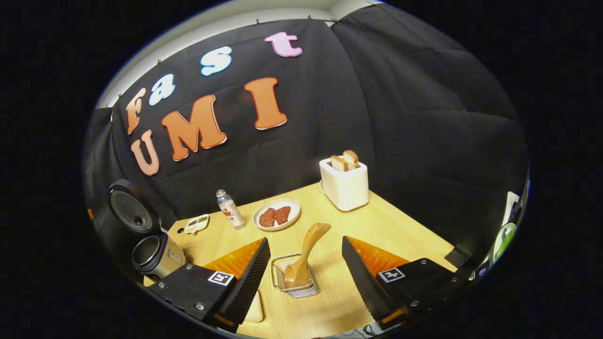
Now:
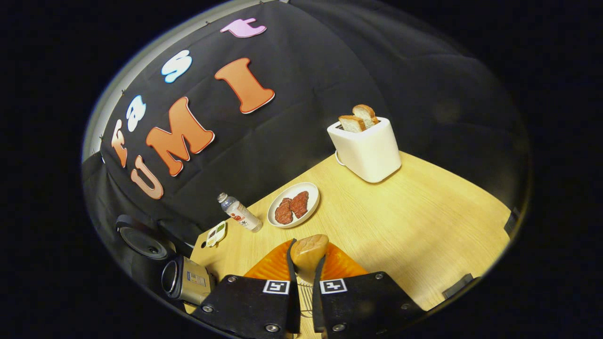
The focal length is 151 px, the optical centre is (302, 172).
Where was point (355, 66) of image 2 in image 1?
[362, 111]
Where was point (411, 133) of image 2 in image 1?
[388, 178]
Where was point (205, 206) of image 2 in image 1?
[192, 197]
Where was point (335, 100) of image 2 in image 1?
[333, 137]
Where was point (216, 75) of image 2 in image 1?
[246, 86]
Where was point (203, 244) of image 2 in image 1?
[181, 229]
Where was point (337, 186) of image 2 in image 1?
[314, 207]
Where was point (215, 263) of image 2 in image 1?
[191, 248]
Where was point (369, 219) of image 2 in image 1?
[332, 235]
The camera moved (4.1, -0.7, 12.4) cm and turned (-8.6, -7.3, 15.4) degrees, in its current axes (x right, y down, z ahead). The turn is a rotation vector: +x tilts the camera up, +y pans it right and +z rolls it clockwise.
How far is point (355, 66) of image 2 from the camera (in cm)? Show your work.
In image 1: (362, 111)
Lens distortion: too large to triangulate
Depth ≈ 53.8 cm
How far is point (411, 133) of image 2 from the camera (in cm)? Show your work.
In image 1: (388, 178)
Lens distortion: too large to triangulate
Depth ≈ 60.2 cm
